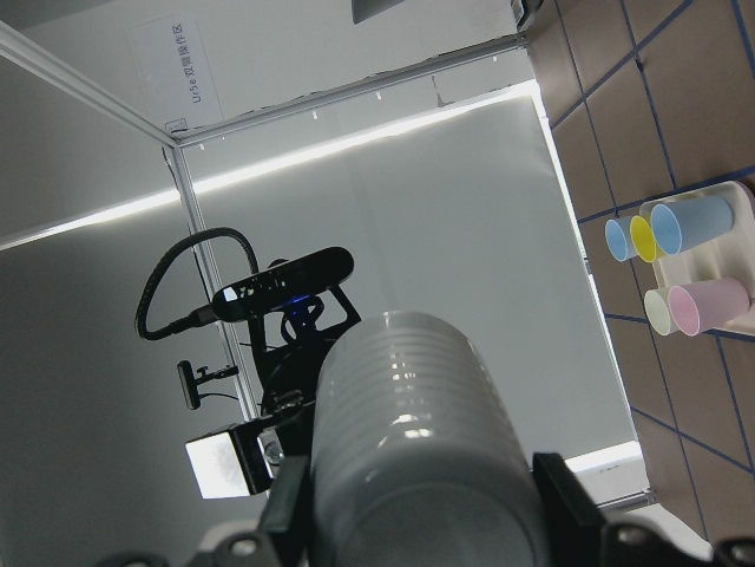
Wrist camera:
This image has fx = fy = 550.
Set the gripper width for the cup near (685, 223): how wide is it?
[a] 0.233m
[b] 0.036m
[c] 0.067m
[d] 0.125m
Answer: c
